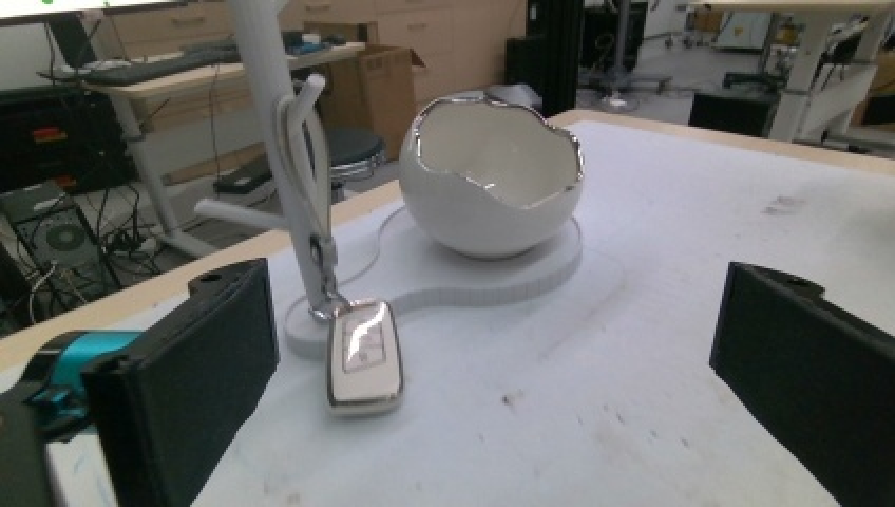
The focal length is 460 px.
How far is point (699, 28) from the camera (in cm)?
452.3
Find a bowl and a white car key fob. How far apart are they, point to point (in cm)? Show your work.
Bowl: at (488, 167), depth ≈ 39.1 cm
White car key fob: at (364, 383), depth ≈ 24.4 cm
Offset in the image plane ≈ 16.3 cm
Depth offset = 39.1 - 24.4 = 14.7 cm
Distance = √(offset in the image plane² + depth offset²) = √(16.3² + 14.7²) = 21.9 cm
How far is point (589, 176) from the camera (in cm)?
50.5
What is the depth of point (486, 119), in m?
0.369
